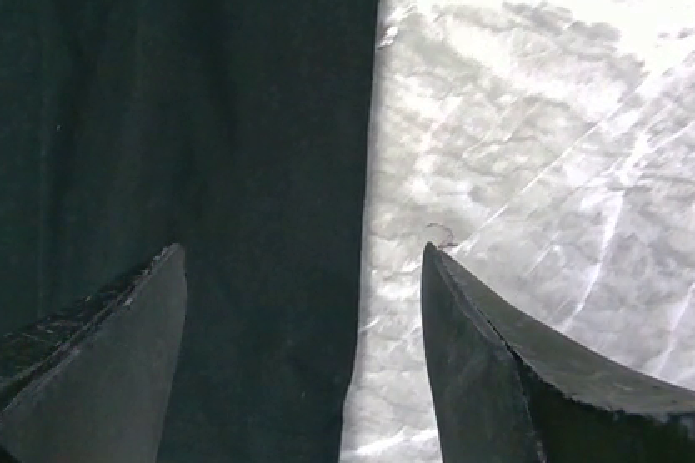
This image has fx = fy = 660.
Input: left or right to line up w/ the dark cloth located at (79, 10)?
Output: left
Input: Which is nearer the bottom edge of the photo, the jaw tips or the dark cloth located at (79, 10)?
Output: the jaw tips
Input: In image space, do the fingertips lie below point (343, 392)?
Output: no
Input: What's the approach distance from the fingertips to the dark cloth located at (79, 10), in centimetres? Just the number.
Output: 11.1
